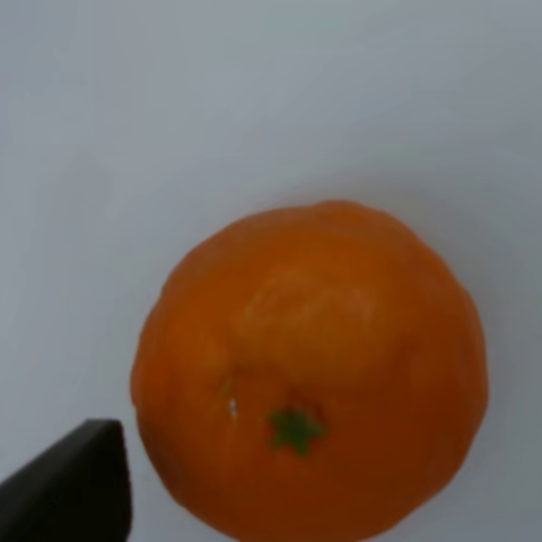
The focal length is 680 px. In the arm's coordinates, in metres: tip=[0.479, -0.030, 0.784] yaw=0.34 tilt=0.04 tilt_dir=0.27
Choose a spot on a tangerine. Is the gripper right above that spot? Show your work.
Tangerine: pixel (309, 377)
Spot straight below the gripper: (374, 451)
Offset right in the image ~ -0.010 m
Offset up in the image ~ 0.019 m
Image right, in the arm's axes = (cos(yaw), sin(yaw)) = (cos(0.34), sin(0.34)) = (0.943, 0.333)
Image up, in the arm's axes = (-sin(yaw), cos(yaw)) = (-0.333, 0.943)
Move = offset right * image right + offset up * image up = -0.010 * (0.943, 0.333) + 0.019 * (-0.333, 0.943) = (-0.016, 0.015) m
Goal = tip + move = (0.479, -0.030) + (-0.016, 0.015) = (0.463, -0.015) m
Length of the move = sqrt((-0.016)**2 + 0.015**2) = 0.022 m
Lined up (within 0.02 m)? 0.022 >= 0.02, so no
